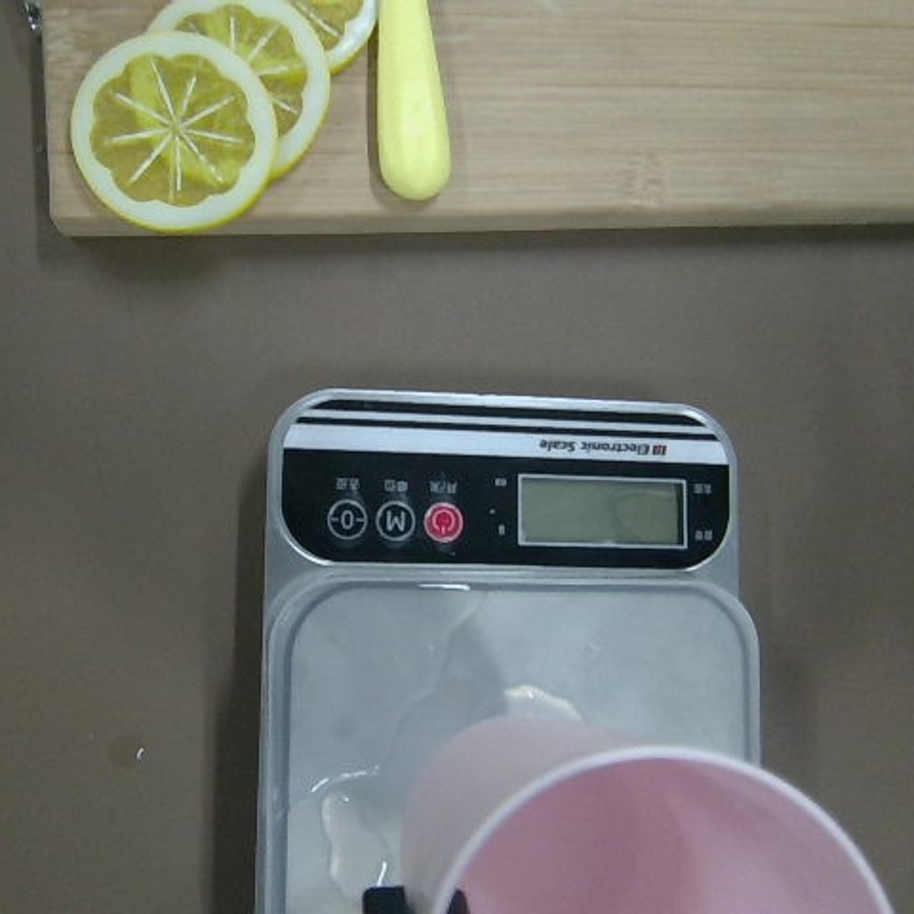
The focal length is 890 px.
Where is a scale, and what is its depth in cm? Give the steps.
Location: (482, 556)
Opposite edges: (265, 650), (756, 663)
Span in the image = √((756 − 265)² + (663 − 650)²) = 491 px
Physical span ≈ 14.3 cm
Distance from the camera = focal length × physical span / span in the image = 890 × 14.3 / 491 = 25.9 cm
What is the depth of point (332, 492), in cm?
25.9
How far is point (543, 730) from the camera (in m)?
0.224
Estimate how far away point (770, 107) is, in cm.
29.3
